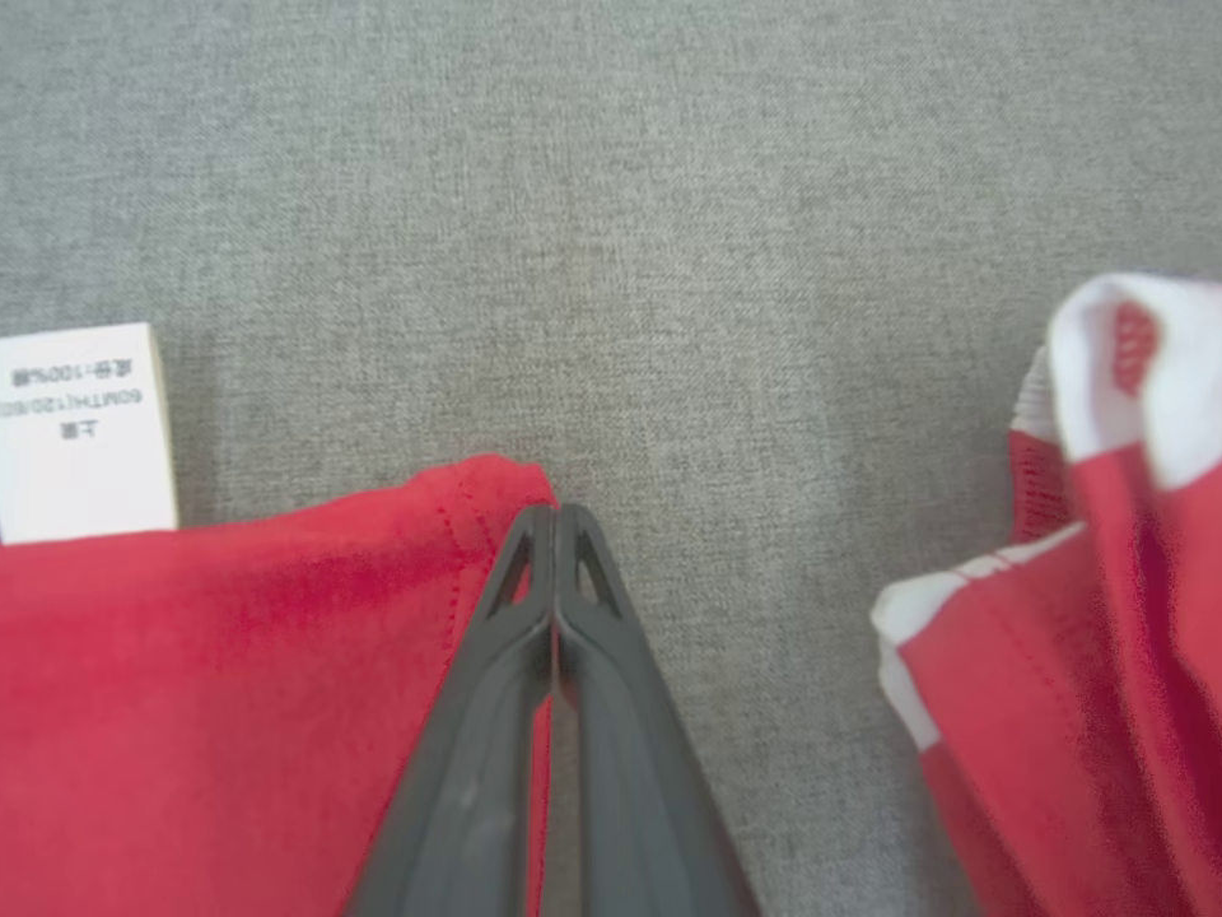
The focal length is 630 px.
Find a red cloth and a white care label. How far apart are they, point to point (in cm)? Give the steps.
Red cloth: pixel (93, 724), depth ~ 10.0 cm
White care label: pixel (82, 462), depth ~ 10.1 cm
Gap across the image ~ 4.3 cm
Depth gap = 10.1 - 10.0 = 0.1 cm
Straight-line distance = sqrt(gap across the image**2 + depth gap**2) = sqrt(4.3**2 + 0.1**2) = 4.3 cm
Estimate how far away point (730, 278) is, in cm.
12.0
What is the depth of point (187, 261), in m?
0.115
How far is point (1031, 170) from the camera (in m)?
0.131
